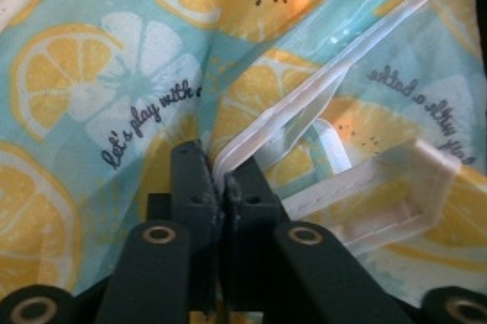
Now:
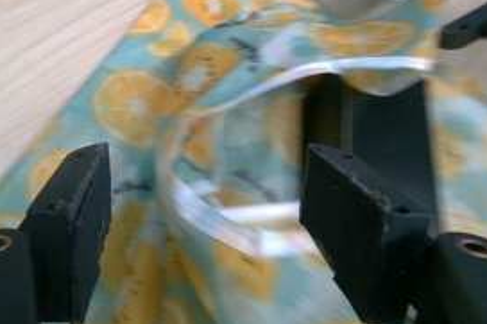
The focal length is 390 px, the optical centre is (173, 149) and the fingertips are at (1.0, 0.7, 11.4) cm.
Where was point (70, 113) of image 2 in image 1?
out of view
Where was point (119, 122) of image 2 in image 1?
out of view
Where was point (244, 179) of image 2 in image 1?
[385, 85]
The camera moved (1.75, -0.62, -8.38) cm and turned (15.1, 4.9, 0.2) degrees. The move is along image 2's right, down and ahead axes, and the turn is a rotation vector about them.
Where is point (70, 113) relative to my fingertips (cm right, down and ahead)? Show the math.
Same point in image 1: out of view, so can't triangulate
Depth by eye ≈ 20.2 cm
Right of the camera = (x − centre x) × depth / focal length = (70 − 173) × 20.2 / 390 = -5.3 cm
Down from the camera = (y − centre y) × depth / focal length = (113 − 149) × 20.2 / 390 = -1.9 cm
Offset = (right, down, depth) − fingertips = (-5.3, -1.9, 20.2) − (1.0, 0.7, 11.4) = (-6.3, -2.6, 8.8) cm
Between the fingers? no
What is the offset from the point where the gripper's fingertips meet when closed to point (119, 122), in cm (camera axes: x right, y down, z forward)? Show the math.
Same point in image 1: out of view, so can't triangulate
Depth by eye ≈ 21.1 cm
Right of the camera = (x − centre x) × depth / focal length = (119 − 173) × 21.1 / 390 = -2.9 cm
Down from the camera = (y − centre y) × depth / focal length = (122 − 149) × 21.1 / 390 = -1.5 cm
Offset = (right, down, depth) − fingertips = (-2.9, -1.5, 21.1) − (1.0, 0.7, 11.4) = (-3.9, -2.2, 9.7) cm
Between the fingers? no
